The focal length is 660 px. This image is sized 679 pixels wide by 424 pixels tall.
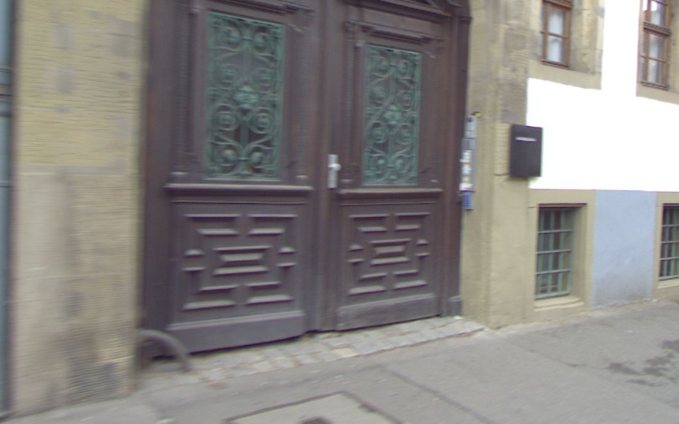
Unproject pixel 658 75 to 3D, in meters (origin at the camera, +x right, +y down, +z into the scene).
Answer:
(3.68, -1.52, 7.45)

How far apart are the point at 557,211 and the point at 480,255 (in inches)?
49.8

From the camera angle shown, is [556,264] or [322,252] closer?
[322,252]

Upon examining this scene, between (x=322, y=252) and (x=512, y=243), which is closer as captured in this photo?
(x=322, y=252)

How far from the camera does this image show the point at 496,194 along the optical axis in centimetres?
548

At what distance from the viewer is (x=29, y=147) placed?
3335mm

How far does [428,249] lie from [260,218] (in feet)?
5.32

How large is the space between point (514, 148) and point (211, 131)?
8.50ft

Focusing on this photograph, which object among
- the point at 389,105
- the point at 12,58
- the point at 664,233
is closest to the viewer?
the point at 12,58

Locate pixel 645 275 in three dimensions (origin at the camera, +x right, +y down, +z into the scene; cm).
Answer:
(323, 64, 692)

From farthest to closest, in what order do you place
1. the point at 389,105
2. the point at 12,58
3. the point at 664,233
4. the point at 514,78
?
the point at 664,233 > the point at 514,78 > the point at 389,105 > the point at 12,58

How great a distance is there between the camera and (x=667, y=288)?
720 cm

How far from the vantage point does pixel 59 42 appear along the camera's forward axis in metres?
3.37

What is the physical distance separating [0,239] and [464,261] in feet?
11.9

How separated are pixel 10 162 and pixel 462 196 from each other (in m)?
3.52

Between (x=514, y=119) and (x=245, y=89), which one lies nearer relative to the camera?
(x=245, y=89)

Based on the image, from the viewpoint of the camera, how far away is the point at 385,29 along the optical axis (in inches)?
198

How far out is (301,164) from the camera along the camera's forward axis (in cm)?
464

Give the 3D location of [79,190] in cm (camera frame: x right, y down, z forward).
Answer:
(-136, -11, 349)

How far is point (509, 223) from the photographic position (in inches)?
220

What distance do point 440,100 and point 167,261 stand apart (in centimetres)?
260

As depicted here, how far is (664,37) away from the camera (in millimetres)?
7406

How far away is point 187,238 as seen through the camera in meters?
4.19
